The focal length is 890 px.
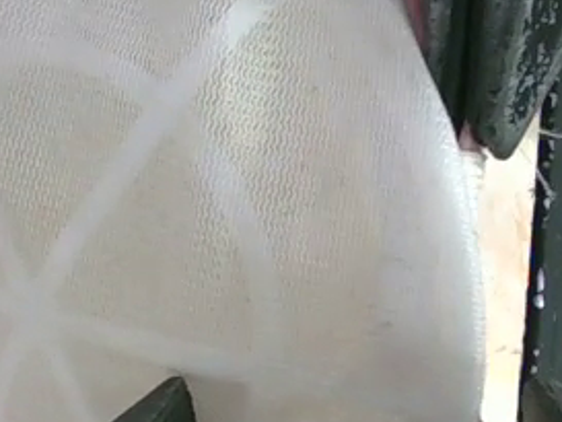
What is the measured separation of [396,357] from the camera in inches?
5.09

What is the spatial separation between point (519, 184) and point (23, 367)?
10.42 inches

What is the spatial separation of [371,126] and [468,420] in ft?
0.151

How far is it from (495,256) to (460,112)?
0.767 ft

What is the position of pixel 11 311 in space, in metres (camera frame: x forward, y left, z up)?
(0.158, 0.046, -0.018)

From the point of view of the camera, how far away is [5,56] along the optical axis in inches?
5.94

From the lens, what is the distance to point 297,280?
0.438 ft

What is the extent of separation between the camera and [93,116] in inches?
5.72

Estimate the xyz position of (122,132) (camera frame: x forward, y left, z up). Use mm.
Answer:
(143, 24, 12)

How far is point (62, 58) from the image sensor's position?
14.7 cm

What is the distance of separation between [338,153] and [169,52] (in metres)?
0.031

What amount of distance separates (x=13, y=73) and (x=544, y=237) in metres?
0.273

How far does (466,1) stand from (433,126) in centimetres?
1.8

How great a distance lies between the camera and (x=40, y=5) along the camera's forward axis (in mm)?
148

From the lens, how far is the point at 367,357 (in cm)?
13.1

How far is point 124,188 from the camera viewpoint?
144 mm

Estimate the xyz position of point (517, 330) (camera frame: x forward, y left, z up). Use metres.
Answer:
(0.350, -0.096, -0.048)

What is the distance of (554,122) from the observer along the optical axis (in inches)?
15.62
